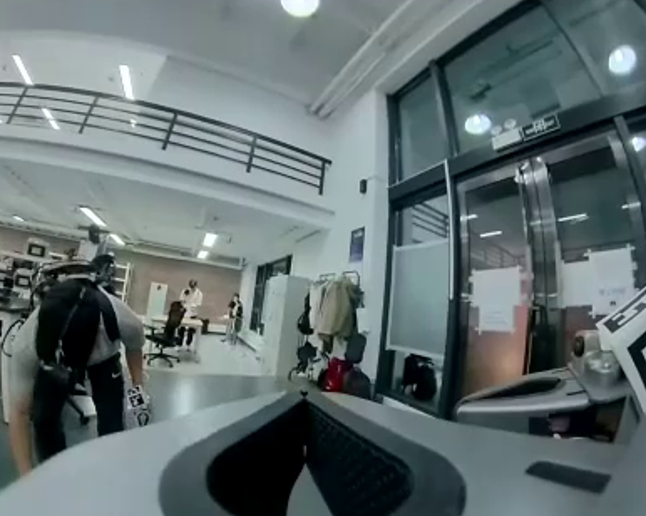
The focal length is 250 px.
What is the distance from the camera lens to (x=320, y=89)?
14.491 ft

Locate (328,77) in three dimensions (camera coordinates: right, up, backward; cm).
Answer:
(15.5, 331.5, -414.2)

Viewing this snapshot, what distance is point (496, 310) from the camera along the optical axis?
201.4 cm

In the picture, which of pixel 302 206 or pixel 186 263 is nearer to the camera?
pixel 302 206

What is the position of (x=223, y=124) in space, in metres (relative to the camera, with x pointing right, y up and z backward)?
(-1.563, 2.163, -3.634)

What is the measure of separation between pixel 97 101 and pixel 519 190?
557.0cm

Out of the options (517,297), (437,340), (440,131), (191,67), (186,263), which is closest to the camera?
(517,297)

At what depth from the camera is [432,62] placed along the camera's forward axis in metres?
3.067

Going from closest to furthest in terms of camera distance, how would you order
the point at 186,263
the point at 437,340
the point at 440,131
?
the point at 437,340 < the point at 440,131 < the point at 186,263

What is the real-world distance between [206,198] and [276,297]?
6.800 feet

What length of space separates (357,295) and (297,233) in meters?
2.570

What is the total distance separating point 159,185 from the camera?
9.571 ft

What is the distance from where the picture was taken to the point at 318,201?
404.3 cm

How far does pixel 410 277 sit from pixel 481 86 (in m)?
2.498

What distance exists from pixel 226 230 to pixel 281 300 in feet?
7.387

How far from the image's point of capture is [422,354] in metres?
2.597

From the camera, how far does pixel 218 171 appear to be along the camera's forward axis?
10.688 feet

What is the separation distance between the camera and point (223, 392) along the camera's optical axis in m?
2.487

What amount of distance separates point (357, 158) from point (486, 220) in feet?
7.406

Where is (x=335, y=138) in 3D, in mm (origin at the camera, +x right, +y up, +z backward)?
(261, 2293, -4621)

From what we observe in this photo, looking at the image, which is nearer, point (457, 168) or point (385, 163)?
point (457, 168)

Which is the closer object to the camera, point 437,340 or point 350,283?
point 437,340

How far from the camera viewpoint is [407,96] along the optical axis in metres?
3.667
